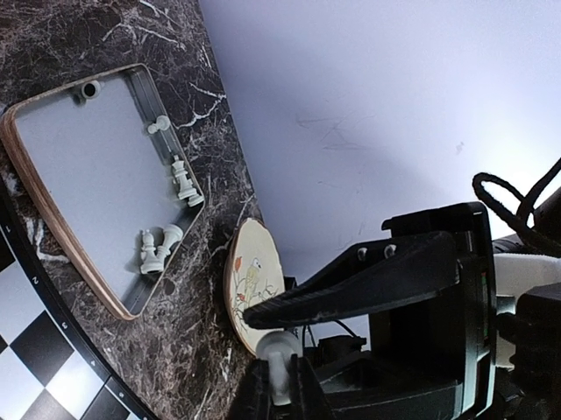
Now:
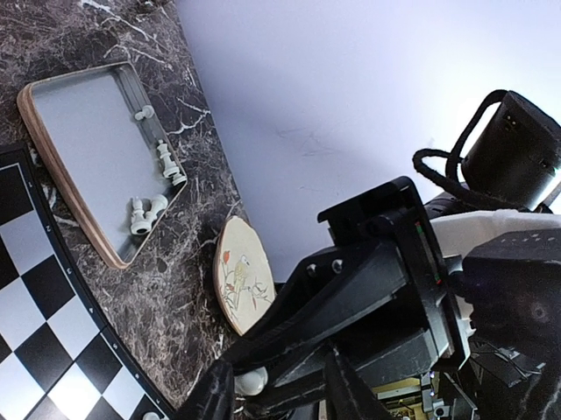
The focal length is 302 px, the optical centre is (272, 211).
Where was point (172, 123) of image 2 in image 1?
[183, 114]
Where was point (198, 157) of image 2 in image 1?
[211, 150]
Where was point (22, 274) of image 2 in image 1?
[10, 342]
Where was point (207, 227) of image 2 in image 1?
[218, 231]
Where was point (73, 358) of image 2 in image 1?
[78, 418]
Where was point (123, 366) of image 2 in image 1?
[130, 413]
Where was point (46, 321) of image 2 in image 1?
[45, 388]
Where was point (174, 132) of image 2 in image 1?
[186, 125]
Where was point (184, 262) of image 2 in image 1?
[193, 278]
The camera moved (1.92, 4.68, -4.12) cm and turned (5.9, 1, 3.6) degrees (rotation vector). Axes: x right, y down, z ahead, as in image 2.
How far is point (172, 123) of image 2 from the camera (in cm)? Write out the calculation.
In image 1: (183, 114)
Lens distortion: too large to triangulate
Depth by eye ≈ 38.7 cm
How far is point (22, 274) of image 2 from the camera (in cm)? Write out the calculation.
In image 1: (10, 342)
Lens distortion: too large to triangulate
Depth by eye ≈ 13.2 cm
